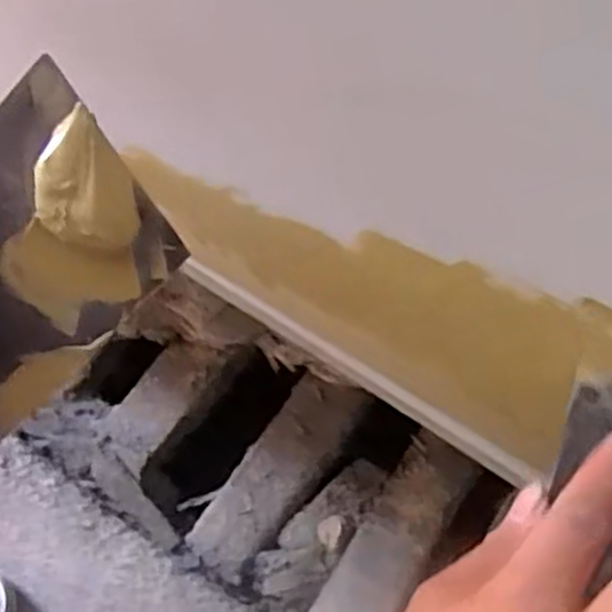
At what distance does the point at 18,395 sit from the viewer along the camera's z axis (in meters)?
0.28

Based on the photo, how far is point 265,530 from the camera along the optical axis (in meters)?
0.74

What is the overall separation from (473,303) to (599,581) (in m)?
0.11

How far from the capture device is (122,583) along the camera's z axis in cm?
65.4

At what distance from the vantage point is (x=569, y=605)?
0.26 meters

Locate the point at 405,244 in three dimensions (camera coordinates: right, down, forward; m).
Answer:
(0.038, -0.023, 0.313)

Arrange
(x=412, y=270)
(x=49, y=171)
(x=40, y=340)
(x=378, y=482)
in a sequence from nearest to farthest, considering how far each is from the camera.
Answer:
(x=49, y=171)
(x=40, y=340)
(x=412, y=270)
(x=378, y=482)

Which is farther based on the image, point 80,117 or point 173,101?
point 173,101

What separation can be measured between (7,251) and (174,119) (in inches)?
4.38

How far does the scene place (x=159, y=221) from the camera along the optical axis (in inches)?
10.30

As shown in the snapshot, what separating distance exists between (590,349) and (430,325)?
0.07 m

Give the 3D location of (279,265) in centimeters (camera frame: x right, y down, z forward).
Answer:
(-1.2, -1.8, 36.9)

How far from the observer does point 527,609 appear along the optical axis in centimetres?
26.2

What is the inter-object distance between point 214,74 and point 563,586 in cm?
22.5

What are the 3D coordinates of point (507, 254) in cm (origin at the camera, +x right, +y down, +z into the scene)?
(6.9, -1.7, 28.3)

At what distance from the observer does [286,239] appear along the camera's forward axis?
351 millimetres

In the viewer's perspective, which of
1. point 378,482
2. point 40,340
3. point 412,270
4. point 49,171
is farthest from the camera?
point 378,482

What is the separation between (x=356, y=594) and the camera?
65.4 centimetres

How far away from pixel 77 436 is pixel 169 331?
0.14 metres

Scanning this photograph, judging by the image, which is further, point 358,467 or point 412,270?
point 358,467

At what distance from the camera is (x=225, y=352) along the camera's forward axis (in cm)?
81.7
